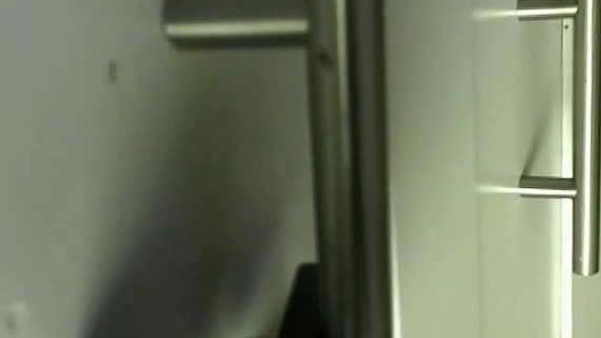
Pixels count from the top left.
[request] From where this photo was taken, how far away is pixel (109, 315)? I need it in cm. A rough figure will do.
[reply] I'd say 12 cm.
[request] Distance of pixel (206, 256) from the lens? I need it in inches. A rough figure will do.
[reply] I'd estimate 6 in.
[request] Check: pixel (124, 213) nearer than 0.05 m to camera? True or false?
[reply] false
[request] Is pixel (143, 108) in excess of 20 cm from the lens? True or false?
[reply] false
